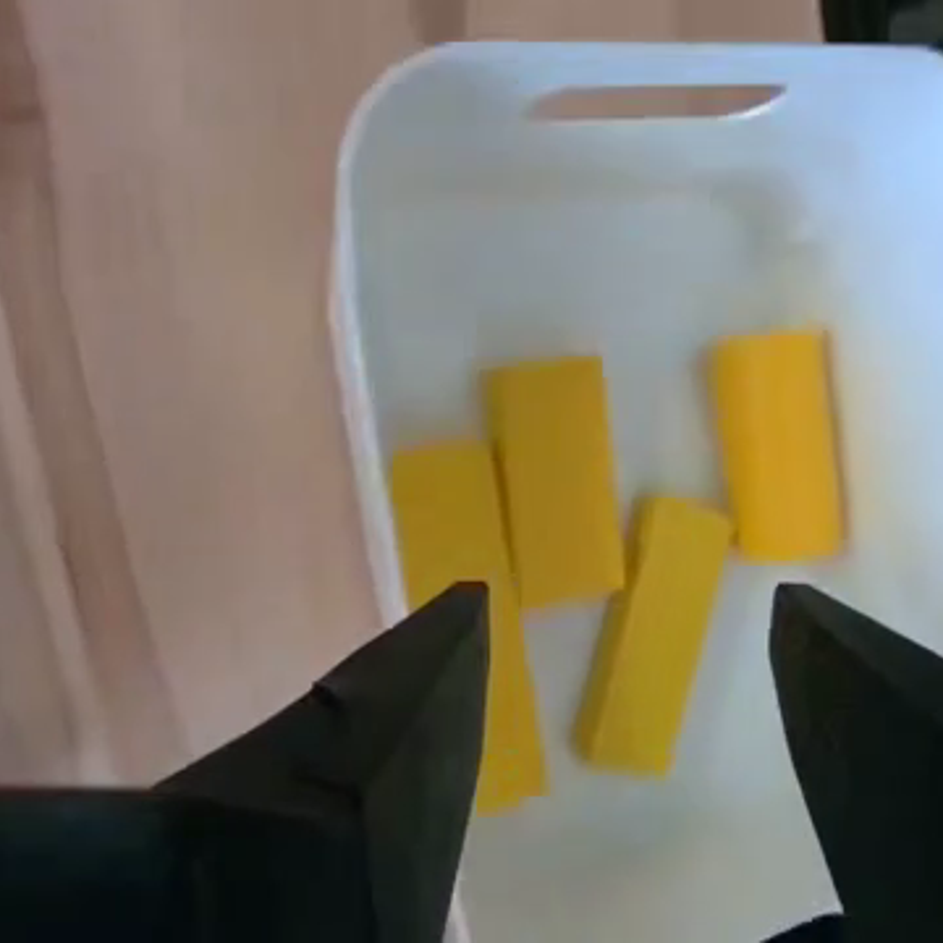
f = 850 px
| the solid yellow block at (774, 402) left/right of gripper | right |
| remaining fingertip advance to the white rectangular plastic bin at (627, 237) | 14.0 centimetres |
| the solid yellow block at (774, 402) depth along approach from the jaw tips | 12.6 centimetres |
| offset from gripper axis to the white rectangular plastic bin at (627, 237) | right 0.6 centimetres and up 3.9 centimetres |
